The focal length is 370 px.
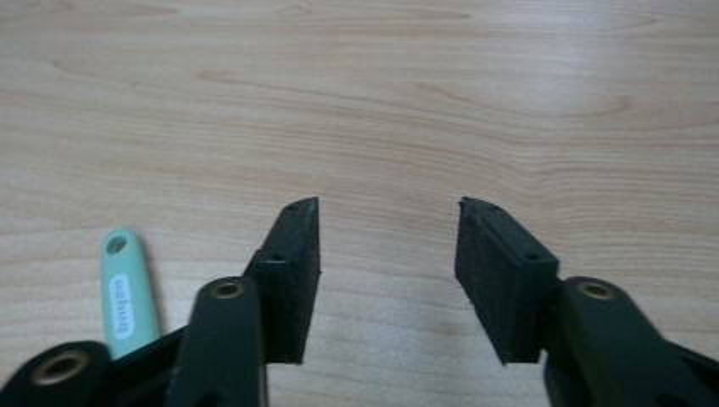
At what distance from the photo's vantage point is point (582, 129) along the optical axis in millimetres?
167

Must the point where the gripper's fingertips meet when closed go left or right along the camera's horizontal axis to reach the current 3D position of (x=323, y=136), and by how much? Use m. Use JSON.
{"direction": "left", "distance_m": 0.026}

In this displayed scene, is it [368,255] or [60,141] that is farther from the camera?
[60,141]

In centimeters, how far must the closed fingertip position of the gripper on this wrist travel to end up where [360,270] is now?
3.5

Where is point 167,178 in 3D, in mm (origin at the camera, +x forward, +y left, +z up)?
(165, 86, 11)

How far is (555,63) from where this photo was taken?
0.616ft

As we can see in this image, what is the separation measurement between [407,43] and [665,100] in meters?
0.127

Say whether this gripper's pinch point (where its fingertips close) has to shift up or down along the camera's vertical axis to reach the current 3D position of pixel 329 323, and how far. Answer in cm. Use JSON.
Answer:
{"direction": "down", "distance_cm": 3.6}

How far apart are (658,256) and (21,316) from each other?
24.0cm

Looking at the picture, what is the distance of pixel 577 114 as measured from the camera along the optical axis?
171mm

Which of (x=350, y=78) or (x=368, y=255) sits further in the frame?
(x=350, y=78)

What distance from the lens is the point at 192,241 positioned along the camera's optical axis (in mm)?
150

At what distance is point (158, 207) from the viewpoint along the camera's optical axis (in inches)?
6.23

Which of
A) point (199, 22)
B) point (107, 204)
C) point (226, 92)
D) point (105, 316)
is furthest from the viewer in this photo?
point (199, 22)

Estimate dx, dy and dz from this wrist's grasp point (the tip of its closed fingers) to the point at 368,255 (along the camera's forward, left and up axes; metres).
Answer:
(0.031, 0.005, -0.014)

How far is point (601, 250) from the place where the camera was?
13.9 cm

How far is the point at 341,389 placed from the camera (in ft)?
0.397

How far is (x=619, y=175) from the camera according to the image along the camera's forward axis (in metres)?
0.154

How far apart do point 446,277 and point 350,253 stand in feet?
0.123

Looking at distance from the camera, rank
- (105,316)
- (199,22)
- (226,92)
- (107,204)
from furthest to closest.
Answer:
(199,22), (226,92), (107,204), (105,316)

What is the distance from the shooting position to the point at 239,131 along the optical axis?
177 mm

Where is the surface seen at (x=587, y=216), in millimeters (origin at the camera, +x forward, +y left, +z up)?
(146, -91, -5)

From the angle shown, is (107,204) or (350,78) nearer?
(107,204)

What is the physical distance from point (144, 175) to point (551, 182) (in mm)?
179

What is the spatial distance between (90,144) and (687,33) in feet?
1.016

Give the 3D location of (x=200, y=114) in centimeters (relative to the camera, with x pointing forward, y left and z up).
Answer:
(18.3, 7.9, 4.4)

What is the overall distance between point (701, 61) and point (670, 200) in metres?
0.090
